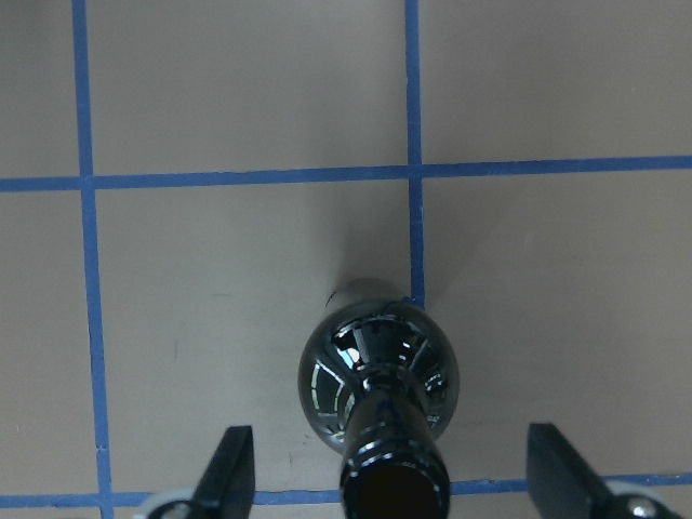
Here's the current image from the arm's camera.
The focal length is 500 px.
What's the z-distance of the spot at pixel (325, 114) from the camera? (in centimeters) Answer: Somewhere near 36 cm.
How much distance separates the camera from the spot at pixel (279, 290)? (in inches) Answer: 15 in or so.
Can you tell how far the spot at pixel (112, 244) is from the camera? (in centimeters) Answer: Roughly 37 cm from the viewpoint.
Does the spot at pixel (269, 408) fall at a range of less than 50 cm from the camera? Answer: yes
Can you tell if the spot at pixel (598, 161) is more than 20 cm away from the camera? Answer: yes
